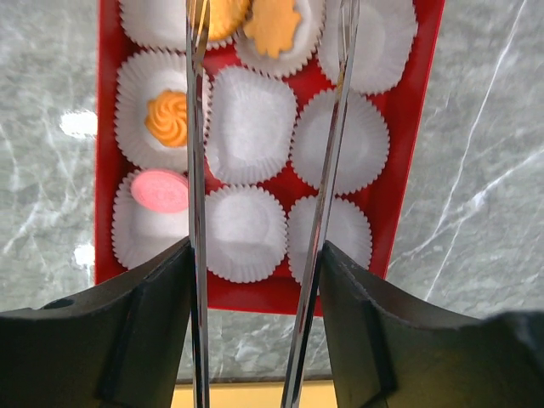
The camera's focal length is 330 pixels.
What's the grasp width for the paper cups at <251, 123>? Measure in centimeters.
It's about 5.8cm across.

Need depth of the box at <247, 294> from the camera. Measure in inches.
Roughly 9.9in from the viewpoint.

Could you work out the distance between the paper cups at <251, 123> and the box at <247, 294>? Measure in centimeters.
12.6cm or so.

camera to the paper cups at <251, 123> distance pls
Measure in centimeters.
Approximately 23.6cm.

